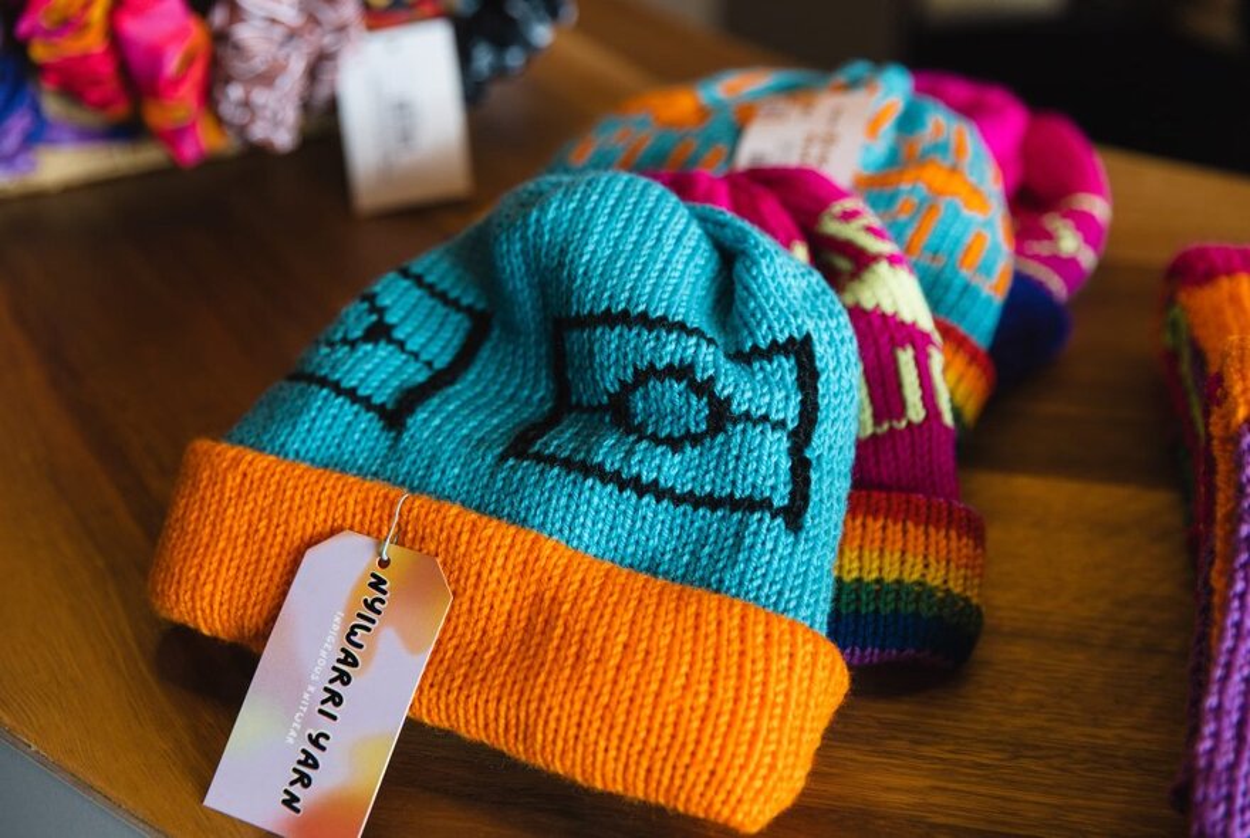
Tell me the width of the paper hang tag at pixel (404, 118) in the real world. Use cm. A rough figure will do.
Roughly 6 centimeters.
Camera-to-white and pink gradient tag at pixel (808, 134) range (cm)? A rough figure will do.
Roughly 81 centimeters.
The paper hang tag at pixel (404, 118): how long (cm)? A rough figure will do.
Roughly 8 centimeters.
Does the teal knitted beanie at pixel (600, 389) or the paper hang tag at pixel (404, 118) sit farther from the camera?
The paper hang tag.
